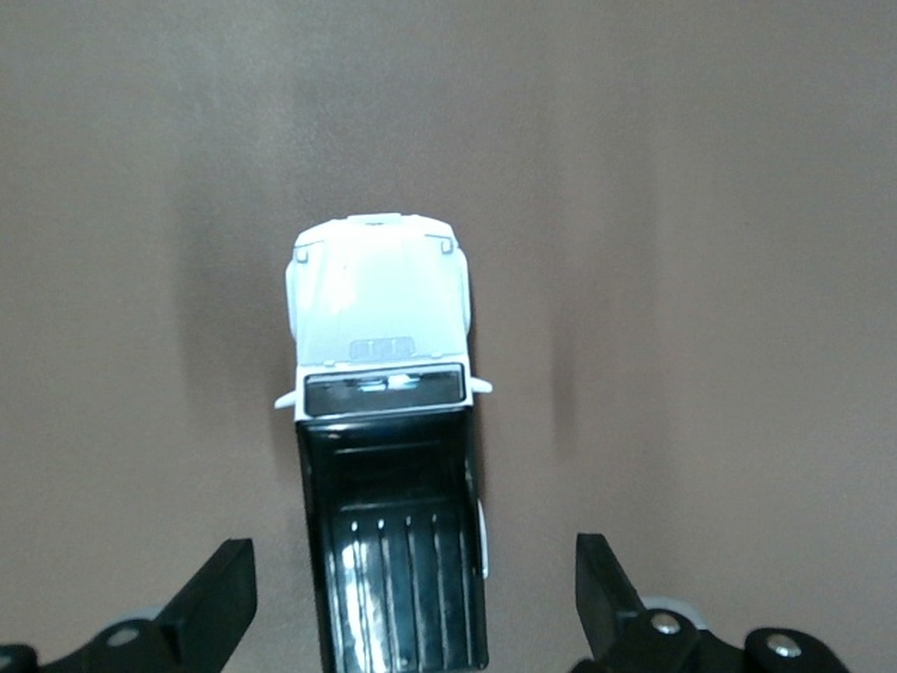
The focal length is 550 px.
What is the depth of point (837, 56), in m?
0.18
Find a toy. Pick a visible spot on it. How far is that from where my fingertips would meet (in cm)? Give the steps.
Where the fingertips would meet: at (418, 548), depth: about 16.4 cm
Toy: at (379, 288), depth: about 14.9 cm
Forward = object depth - fingertip depth = 14.9 - 16.4 = -1.5 cm
Right of the fingertips: about -1.0 cm
Down from the fingertips: about -7.7 cm
Distance = sqrt(forward^2 + right^2 + down^2) = sqrt((-1.5)^2 + (-1.0)^2 + (-7.7)^2) = 7.9 cm
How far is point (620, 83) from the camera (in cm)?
17.7
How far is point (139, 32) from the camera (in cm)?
16.2
